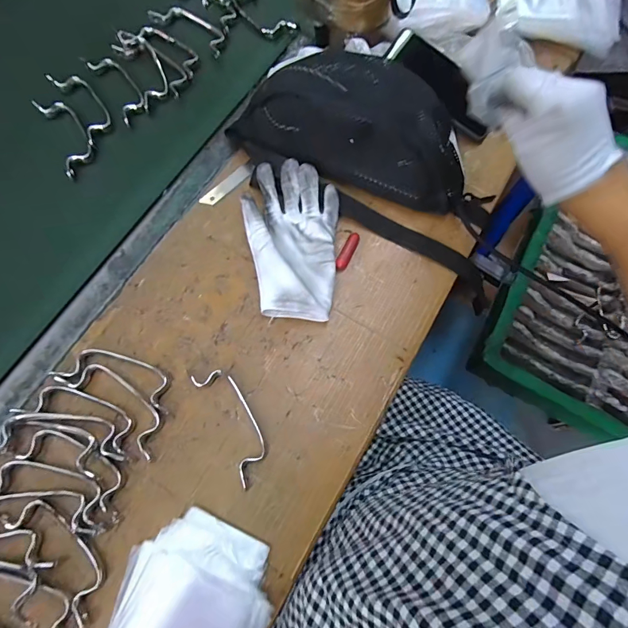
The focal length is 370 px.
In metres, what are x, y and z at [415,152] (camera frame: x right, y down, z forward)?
(0.109, -0.174, 0.404)

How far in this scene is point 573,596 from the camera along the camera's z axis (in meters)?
0.15

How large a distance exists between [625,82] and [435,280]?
2.510 ft

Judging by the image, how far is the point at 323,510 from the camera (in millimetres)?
359

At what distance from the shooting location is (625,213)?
0.30m

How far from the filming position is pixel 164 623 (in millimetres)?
310

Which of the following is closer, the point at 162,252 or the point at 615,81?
the point at 162,252

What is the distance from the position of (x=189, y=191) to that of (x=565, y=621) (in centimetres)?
48.1

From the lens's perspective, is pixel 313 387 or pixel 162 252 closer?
pixel 313 387

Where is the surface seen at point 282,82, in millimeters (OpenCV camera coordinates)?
(-36, -267, 432)

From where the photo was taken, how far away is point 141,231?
1.441ft

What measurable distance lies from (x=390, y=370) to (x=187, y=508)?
0.784ft

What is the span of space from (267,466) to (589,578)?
0.27 metres

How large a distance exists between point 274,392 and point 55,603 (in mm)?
259

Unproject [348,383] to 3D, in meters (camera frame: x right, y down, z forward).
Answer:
(0.036, 0.073, 0.393)

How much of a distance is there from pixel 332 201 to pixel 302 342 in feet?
0.55

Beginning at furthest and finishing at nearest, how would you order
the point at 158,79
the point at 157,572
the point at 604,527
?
the point at 158,79, the point at 157,572, the point at 604,527

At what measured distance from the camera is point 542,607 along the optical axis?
0.16m

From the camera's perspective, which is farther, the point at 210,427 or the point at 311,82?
the point at 311,82

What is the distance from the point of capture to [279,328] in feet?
1.35

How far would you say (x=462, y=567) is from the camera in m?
0.20

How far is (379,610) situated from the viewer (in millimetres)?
205

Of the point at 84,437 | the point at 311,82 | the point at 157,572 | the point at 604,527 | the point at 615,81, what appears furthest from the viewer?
the point at 615,81
